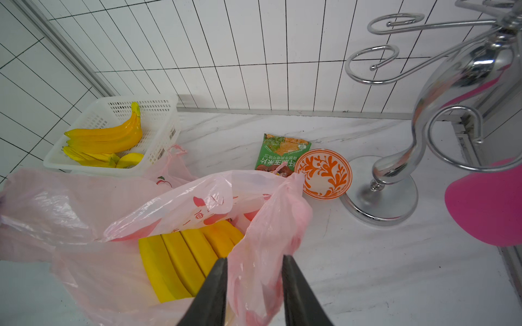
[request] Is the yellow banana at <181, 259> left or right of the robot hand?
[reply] Looks like left.
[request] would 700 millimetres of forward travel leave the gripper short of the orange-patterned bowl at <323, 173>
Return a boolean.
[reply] False
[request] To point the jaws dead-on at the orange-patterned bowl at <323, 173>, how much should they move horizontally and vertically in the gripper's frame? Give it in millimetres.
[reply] Aligning the claw with the orange-patterned bowl at <323, 173> in the tool frame takes 162 millimetres right and 123 millimetres down.
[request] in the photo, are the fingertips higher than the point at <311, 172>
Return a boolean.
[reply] False.
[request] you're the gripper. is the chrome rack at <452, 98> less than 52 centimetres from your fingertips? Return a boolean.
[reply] True
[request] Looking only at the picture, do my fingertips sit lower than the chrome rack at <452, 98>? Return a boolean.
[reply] True.
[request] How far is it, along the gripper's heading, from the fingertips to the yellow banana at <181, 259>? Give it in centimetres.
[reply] 14.4 centimetres from the fingertips.
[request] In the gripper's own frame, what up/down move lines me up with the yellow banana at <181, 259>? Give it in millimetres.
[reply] The up/down offset of the yellow banana at <181, 259> from the tool axis, in the tool frame, is 185 millimetres down.
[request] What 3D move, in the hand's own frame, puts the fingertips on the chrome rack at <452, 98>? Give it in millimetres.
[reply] The TCP reaches the chrome rack at <452, 98> after a tool-frame translation of 216 millimetres right, 57 millimetres up and 147 millimetres forward.
